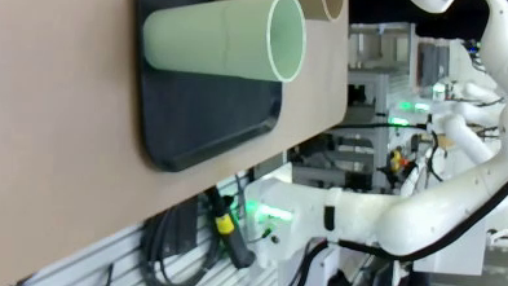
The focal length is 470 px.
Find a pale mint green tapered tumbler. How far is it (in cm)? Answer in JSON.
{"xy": [244, 36], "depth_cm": 41.7}
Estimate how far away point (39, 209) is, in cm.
38.1
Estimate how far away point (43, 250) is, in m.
0.39
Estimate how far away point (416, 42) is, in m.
2.24
